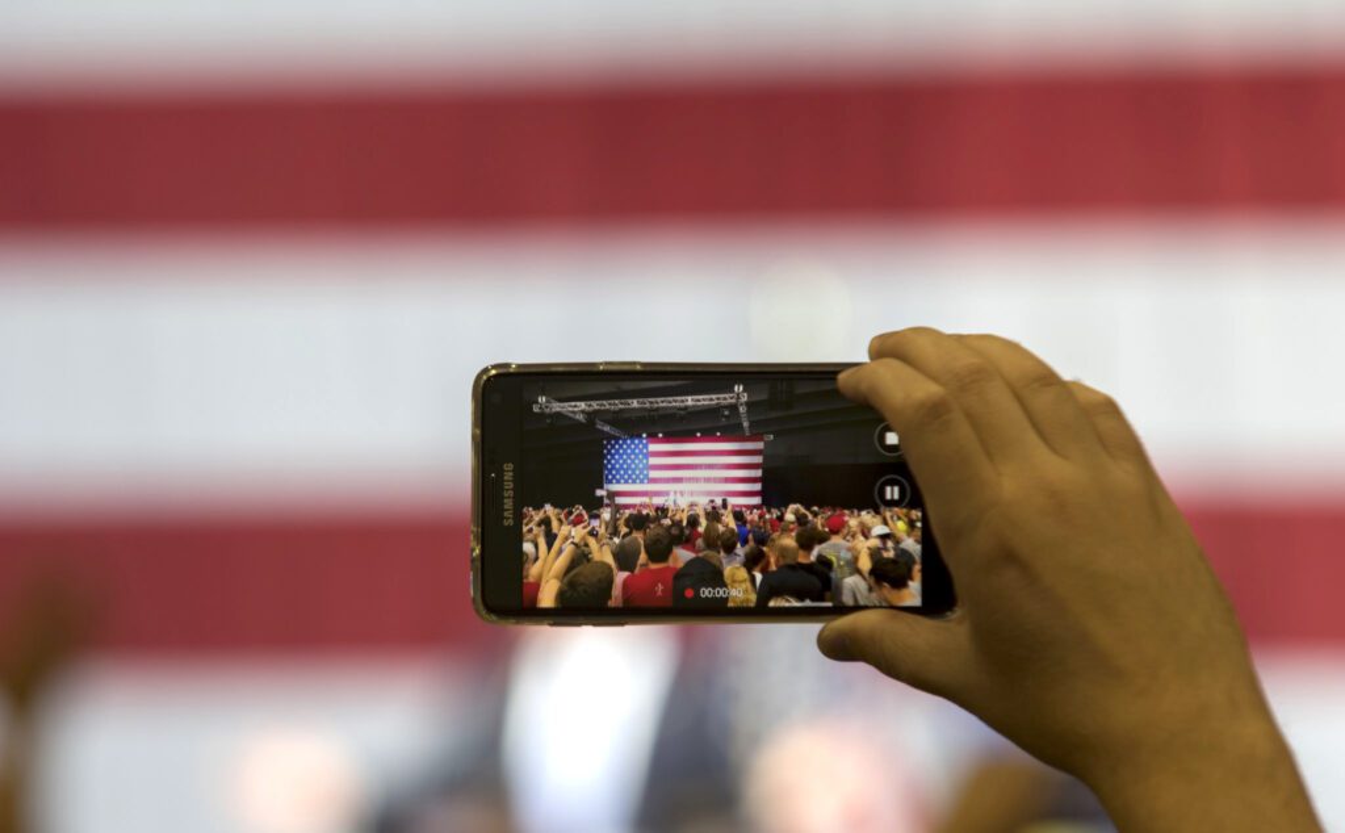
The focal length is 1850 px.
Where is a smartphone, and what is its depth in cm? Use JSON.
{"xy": [688, 492], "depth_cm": 57.2}
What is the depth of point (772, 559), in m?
0.567
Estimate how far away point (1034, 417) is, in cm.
46.8
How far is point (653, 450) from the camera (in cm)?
57.3
